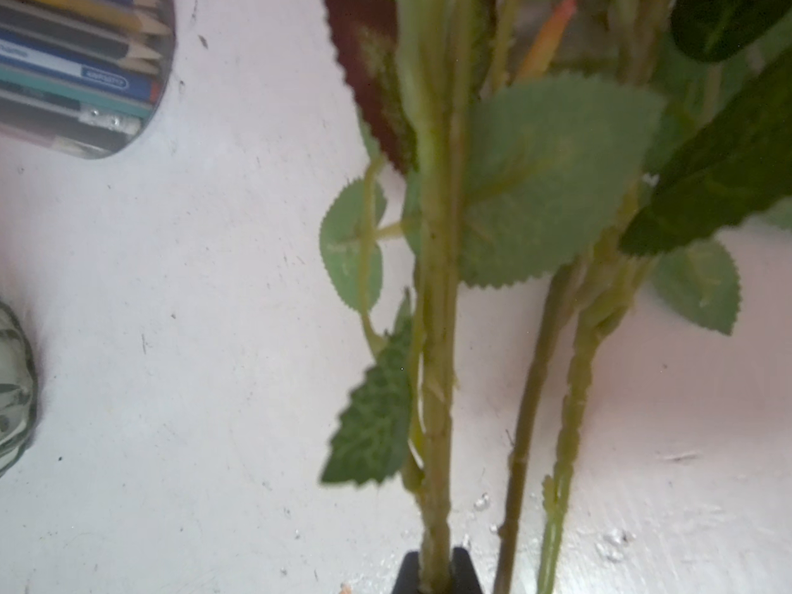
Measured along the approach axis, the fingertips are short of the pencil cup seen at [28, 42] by 8.7 cm.
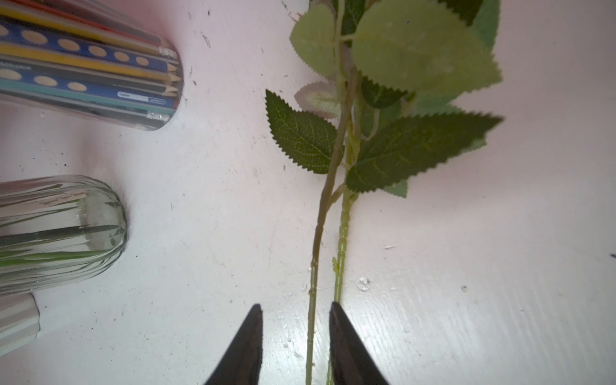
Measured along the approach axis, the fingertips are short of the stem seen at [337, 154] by 5.3 cm.
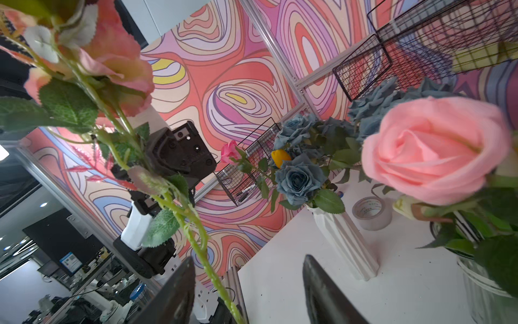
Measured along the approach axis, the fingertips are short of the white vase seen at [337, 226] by 26.8 cm.
